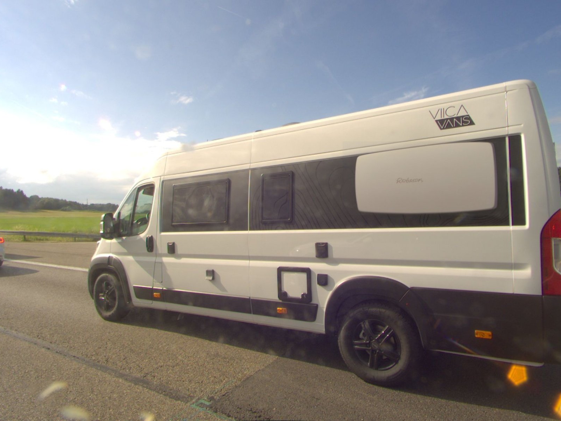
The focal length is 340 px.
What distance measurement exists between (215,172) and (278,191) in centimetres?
80

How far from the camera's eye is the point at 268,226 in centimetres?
367

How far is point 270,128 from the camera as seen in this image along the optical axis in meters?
3.69

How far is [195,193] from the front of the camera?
4.79 meters

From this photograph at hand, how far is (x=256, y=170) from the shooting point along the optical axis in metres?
3.80

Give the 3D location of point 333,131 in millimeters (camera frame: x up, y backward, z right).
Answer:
(753, -3442, 523)

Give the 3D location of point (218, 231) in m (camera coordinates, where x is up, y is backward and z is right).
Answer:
(-0.23, -4.01, -0.73)

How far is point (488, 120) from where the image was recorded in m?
2.76

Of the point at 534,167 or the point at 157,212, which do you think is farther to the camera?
the point at 157,212

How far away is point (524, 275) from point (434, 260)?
60cm

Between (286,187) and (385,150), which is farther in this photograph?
(286,187)

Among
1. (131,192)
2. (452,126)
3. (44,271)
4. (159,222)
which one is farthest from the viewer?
(44,271)

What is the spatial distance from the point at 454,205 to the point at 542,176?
1.94 feet

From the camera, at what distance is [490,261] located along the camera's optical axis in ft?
8.73

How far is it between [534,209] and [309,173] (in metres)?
1.85

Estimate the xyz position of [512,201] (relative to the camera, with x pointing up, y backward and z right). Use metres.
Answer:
(0.06, -2.58, 1.71)

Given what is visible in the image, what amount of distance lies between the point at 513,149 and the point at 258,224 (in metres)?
2.33

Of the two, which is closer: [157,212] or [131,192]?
[157,212]

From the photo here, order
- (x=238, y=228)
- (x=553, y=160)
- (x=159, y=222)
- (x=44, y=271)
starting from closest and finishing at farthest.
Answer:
(x=553, y=160) → (x=238, y=228) → (x=159, y=222) → (x=44, y=271)

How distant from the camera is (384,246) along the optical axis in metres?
3.06

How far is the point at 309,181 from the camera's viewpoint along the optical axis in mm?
3449

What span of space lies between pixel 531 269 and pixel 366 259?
1205mm

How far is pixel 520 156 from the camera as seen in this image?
2619 mm
